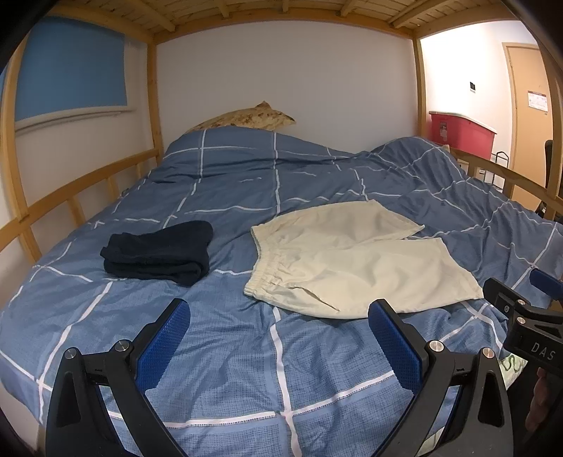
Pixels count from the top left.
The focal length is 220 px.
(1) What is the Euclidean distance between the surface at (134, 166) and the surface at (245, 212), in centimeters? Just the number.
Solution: 93.2
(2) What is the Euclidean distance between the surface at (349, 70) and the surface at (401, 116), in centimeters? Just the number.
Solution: 49.1
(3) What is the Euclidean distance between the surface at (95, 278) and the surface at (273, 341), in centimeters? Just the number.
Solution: 41.7
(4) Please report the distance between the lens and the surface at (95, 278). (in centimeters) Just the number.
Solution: 34.7
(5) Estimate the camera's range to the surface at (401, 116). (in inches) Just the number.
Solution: 46.6
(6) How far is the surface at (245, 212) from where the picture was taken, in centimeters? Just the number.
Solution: 60.2
